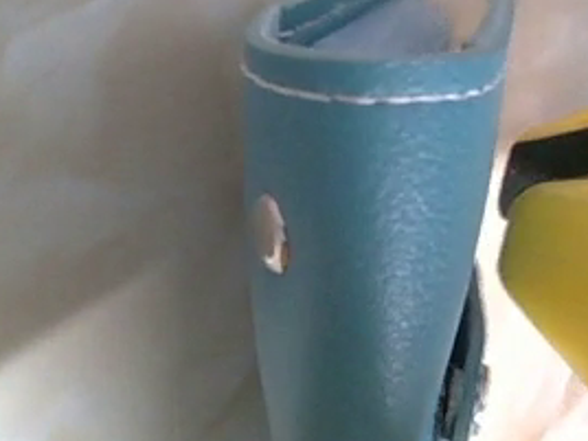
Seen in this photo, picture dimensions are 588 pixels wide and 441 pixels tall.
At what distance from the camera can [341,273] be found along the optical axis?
70 millimetres

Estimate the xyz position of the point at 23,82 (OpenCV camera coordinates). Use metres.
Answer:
(-0.030, -0.015, 0.098)

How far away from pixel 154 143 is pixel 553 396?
0.152 metres

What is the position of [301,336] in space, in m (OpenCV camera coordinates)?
(0.001, 0.010, 0.074)

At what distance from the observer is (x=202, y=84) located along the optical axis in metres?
0.115

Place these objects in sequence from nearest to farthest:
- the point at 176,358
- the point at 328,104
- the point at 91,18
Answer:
the point at 328,104 → the point at 91,18 → the point at 176,358

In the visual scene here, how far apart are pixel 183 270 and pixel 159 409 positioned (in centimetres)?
2.1

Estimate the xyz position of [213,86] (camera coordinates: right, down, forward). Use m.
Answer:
(-0.011, -0.018, 0.117)

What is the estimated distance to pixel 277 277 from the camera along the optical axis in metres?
0.075

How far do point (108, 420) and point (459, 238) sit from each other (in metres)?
0.067

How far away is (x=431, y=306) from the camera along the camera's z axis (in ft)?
0.240

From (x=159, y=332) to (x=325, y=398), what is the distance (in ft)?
0.173

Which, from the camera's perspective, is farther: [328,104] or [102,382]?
[102,382]

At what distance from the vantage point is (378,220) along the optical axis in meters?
0.069

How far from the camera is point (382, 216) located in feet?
0.225

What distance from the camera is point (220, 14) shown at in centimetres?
11.4

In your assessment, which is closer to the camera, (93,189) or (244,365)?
(93,189)

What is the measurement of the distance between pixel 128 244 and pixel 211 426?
3.7 centimetres

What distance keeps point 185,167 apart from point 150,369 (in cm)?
2.9

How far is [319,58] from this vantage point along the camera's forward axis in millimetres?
65

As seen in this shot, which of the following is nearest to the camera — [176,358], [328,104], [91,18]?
[328,104]

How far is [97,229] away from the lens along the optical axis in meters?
0.110
